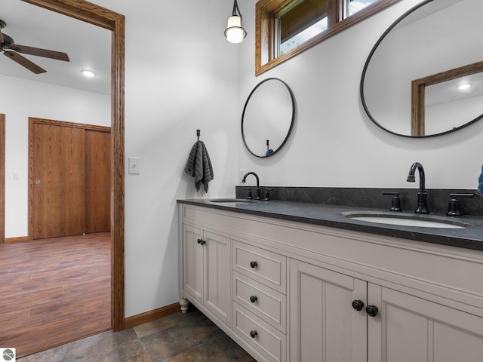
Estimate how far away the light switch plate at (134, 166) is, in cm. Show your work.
Edges: (134, 156), (134, 174)
Real size ≈ 12.6 cm
Size in pixels = 174 − 156 = 18 px
Focal length ≈ 250 px
Distance from the camera = focal length × real size / size in pixels = 250 × 12.6 / 18 = 175.0 cm
